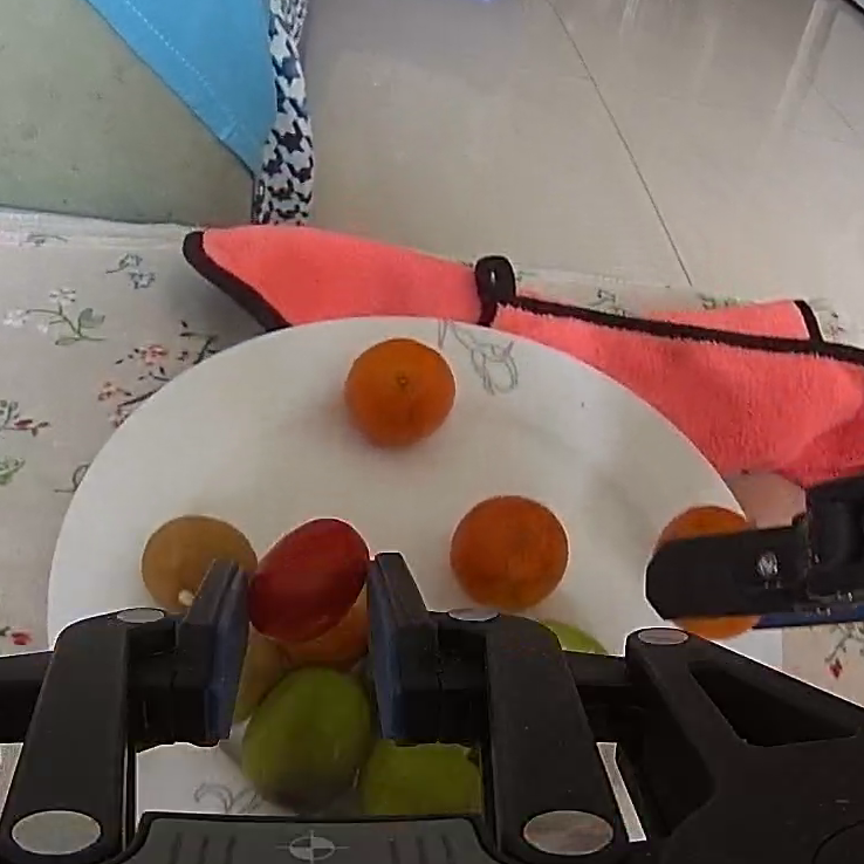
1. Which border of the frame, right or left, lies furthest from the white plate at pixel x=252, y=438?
right
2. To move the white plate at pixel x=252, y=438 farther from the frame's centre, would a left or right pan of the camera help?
right
